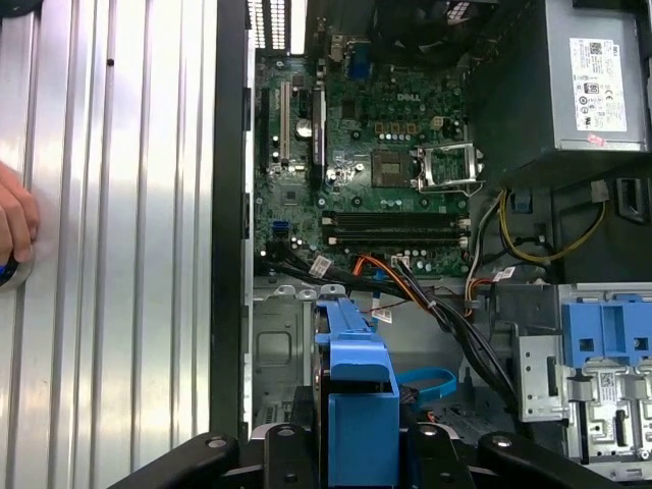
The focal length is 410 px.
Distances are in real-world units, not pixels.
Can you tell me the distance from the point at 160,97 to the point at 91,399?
1.094ft

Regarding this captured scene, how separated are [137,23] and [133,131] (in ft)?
0.42

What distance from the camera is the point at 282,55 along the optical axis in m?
0.45

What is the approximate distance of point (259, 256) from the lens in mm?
413

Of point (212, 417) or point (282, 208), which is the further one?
point (282, 208)

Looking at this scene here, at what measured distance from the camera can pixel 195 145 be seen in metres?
0.45

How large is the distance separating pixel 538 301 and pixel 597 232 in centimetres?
13.3

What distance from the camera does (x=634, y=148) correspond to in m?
0.32

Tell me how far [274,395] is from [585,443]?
0.28 metres

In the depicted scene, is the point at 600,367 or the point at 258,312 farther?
the point at 258,312

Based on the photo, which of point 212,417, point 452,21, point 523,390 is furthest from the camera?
point 452,21

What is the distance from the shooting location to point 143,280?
16.88 inches

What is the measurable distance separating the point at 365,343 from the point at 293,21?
14.33 inches

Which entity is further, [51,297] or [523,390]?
[51,297]

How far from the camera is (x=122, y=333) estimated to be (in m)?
0.42

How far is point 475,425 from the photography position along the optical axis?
1.268ft

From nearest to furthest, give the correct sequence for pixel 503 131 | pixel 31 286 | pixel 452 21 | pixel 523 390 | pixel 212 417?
pixel 212 417
pixel 523 390
pixel 452 21
pixel 503 131
pixel 31 286

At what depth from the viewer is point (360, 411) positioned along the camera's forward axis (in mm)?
119

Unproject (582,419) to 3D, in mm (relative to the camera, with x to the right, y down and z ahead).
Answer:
(189, 124, 292)

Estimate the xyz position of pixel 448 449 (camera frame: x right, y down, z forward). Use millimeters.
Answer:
(33, 53, 106)

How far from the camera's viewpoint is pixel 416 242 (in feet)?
1.42

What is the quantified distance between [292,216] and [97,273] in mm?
216

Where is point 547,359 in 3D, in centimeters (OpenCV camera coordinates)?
(16.3, 7.9, 29.3)
